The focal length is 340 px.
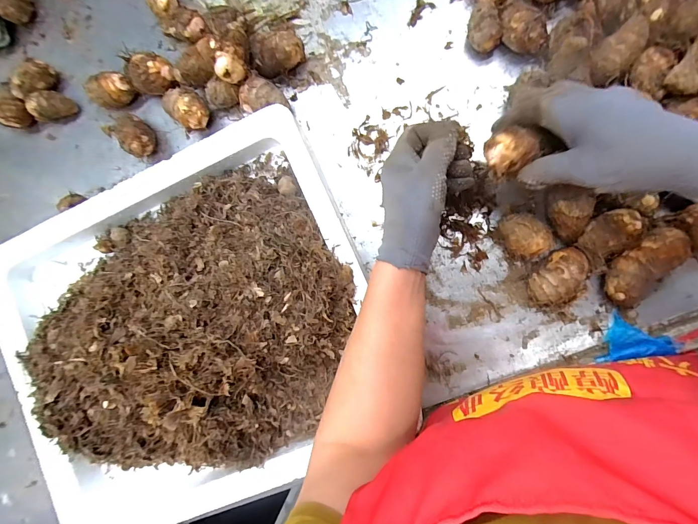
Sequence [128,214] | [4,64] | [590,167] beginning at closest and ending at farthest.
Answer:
[590,167] < [128,214] < [4,64]

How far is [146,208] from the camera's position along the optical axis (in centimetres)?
42.3

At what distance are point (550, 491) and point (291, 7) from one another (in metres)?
0.535

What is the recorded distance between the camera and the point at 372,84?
1.356ft

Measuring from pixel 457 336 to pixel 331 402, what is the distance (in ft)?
0.558

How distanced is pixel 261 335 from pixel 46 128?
468mm

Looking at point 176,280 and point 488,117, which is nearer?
point 176,280

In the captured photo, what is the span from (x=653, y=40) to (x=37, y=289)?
0.771 m

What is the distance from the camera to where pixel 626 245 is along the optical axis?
0.332m

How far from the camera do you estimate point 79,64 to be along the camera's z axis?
1.565ft

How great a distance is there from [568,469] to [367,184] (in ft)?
1.068

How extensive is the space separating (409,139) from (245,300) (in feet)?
0.720

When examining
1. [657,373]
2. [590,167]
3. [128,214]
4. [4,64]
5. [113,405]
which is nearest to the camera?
[590,167]

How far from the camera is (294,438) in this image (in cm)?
37.6

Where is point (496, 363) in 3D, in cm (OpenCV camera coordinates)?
(16.7, 11.5, 38.1)

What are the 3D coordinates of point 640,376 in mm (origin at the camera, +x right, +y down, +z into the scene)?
(247, 97, 286)

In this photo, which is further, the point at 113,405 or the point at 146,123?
the point at 146,123

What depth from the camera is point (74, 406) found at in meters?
0.359

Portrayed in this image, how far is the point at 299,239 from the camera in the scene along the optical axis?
1.170 feet

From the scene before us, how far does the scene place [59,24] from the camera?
1.589ft

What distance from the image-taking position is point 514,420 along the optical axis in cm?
21.5

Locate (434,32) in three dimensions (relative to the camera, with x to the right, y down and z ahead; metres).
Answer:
(0.102, -0.275, 0.404)
